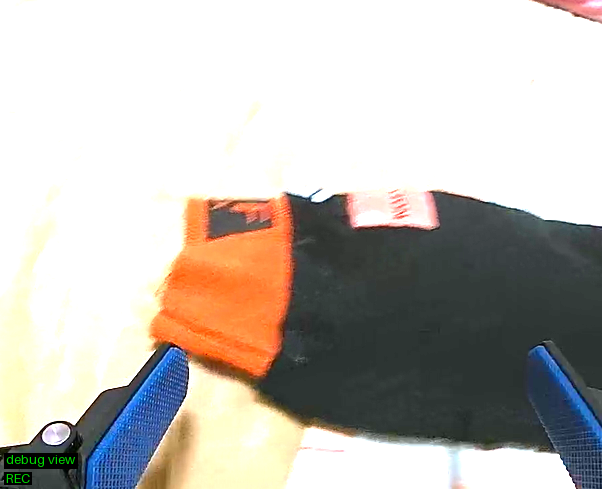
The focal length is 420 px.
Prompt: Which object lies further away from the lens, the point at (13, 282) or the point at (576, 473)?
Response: point at (13, 282)

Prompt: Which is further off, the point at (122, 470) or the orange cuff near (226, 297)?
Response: orange cuff near (226, 297)

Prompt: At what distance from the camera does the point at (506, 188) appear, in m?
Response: 0.229

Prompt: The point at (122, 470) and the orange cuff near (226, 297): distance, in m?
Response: 0.088

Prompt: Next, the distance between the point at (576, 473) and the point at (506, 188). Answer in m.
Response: 0.195

